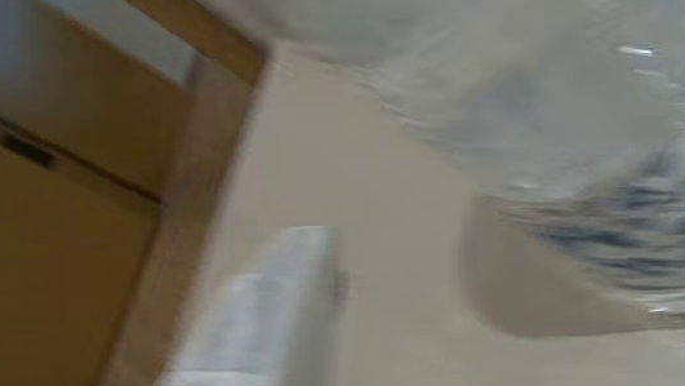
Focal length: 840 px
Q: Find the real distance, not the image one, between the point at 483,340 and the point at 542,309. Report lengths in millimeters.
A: 25 millimetres
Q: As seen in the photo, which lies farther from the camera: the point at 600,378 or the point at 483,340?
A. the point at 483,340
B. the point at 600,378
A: A.
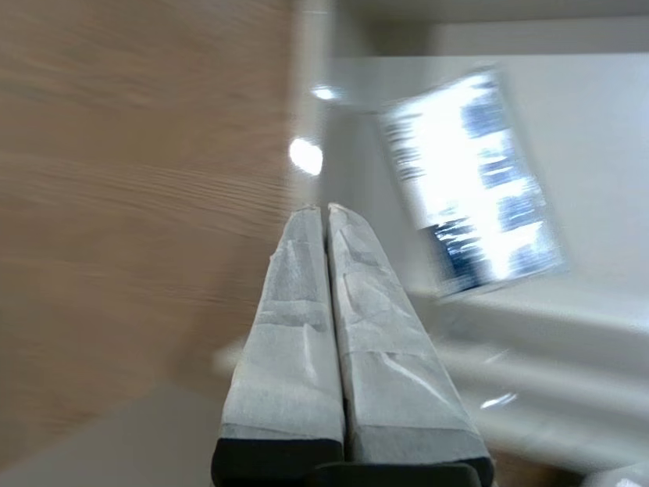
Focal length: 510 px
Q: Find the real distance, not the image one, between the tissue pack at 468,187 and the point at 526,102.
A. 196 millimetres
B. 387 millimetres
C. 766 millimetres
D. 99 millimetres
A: D.
